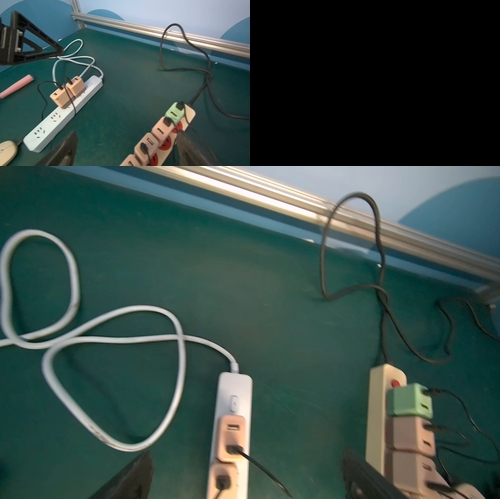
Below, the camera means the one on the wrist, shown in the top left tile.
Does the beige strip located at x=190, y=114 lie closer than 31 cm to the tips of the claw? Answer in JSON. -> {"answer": true}
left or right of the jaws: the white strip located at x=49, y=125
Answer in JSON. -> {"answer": "left"}
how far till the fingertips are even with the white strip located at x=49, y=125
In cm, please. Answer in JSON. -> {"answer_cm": 12.8}
